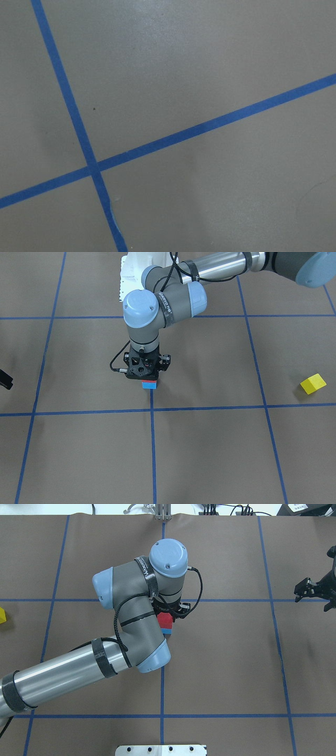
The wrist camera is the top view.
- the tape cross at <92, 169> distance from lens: 25.3 cm
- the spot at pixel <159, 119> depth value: 25.2 cm
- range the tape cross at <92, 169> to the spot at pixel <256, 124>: 17.7 cm
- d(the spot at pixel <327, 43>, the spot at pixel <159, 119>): 19.1 cm
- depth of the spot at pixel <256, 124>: 25.0 cm
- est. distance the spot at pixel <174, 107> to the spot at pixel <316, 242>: 20.1 cm
